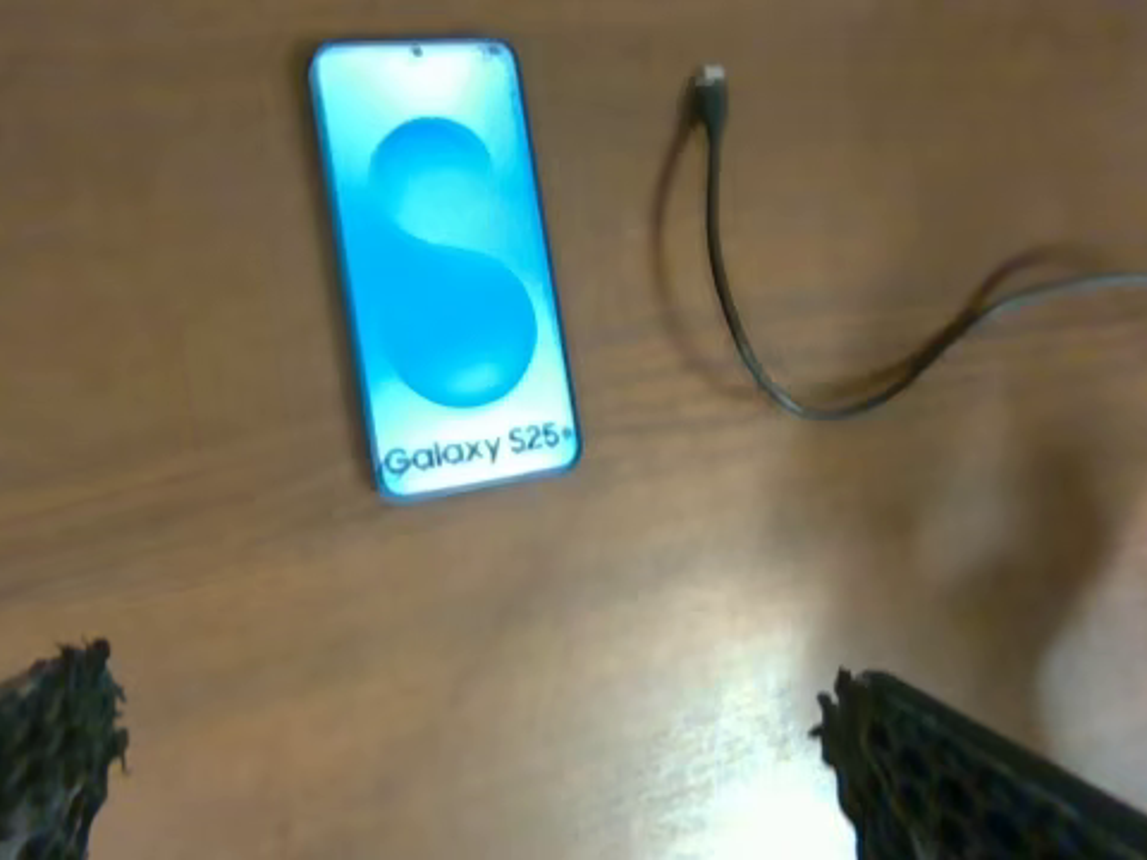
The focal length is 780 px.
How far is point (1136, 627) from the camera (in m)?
0.373
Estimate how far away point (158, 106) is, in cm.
25.0
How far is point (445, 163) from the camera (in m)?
0.269
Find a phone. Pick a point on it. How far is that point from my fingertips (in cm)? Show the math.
Where the fingertips would meet: pixel (477, 706), depth ≈ 9.5 cm
Phone: pixel (419, 99), depth ≈ 26.7 cm
Forward = object depth - fingertip depth = 26.7 - 9.5 = 17.2 cm
Right of the fingertips ≈ -2.2 cm
Down from the fingertips ≈ -14.9 cm
Straight-line distance = √(forward² + right² + down²) = √(17.2² + (-2.2)² + (-14.9)²) = 22.9 cm
